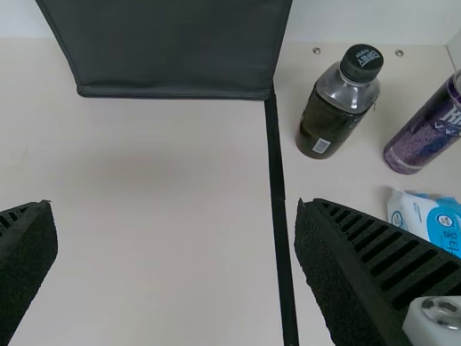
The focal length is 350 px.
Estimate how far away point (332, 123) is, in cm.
42.6
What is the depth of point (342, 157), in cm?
51.1
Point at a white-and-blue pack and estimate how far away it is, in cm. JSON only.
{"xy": [438, 221], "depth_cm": 42.2}
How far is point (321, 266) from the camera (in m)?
0.093
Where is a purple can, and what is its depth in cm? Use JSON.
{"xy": [454, 111], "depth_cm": 37.7}
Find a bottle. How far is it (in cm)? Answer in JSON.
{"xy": [345, 92], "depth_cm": 39.3}
